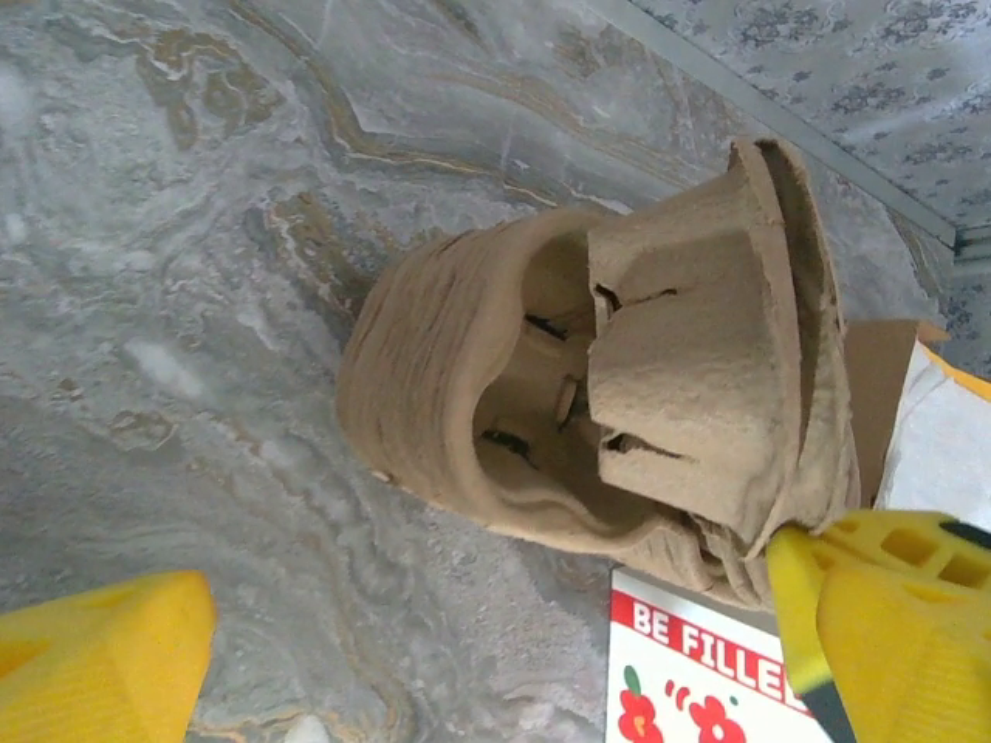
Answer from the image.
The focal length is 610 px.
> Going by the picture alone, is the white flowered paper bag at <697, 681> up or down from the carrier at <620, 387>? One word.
down
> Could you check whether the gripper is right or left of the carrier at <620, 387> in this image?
left
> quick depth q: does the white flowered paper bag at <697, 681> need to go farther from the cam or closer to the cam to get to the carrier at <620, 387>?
closer
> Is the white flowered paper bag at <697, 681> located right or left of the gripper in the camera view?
right
